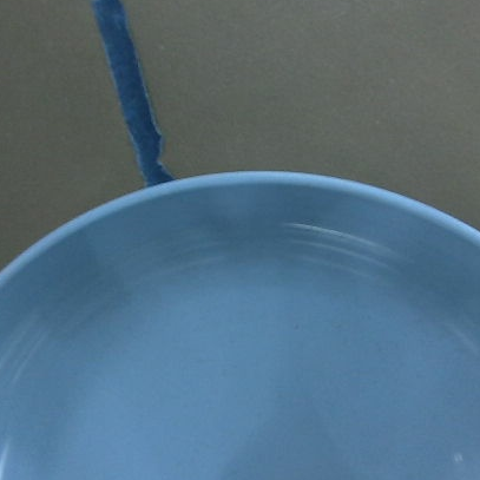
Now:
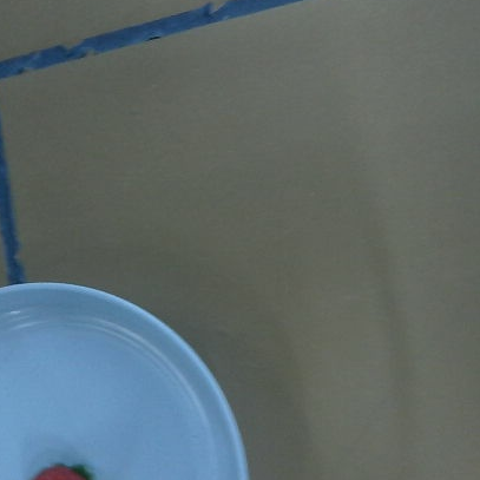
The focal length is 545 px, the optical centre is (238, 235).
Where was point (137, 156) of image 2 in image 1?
out of view
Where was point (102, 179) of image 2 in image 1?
[298, 9]
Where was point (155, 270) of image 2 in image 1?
[417, 153]
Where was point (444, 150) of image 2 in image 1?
out of view
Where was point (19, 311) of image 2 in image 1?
[189, 248]
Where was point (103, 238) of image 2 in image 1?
[313, 110]
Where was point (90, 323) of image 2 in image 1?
[323, 255]
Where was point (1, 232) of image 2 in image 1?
[128, 123]
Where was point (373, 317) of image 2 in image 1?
out of view
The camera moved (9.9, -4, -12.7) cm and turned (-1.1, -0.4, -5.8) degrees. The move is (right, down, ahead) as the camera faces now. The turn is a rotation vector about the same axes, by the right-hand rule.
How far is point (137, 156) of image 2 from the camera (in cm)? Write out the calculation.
In image 1: out of view, so can't triangulate
Depth by eye ~ 28.9 cm
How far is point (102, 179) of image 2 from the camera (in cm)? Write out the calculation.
In image 1: (298, 9)
Lens distortion: small
Corrected for the turn = (298, 9) rotated by (1.1, 0.4, 5.8) degrees = (326, 4)
Parallax in x = 326 - 102 = 224 px
Pixels from centre = 326 - 238 = 88 px
Depth = (focal length * move right - pixels from centre * move ahead) / parallax = (545 * 9.9 - 88 * (-12.7)) / 224 = (5395.5 - (-1117.6)) / 224 = 6513.1 / 224 = 29.1 cm
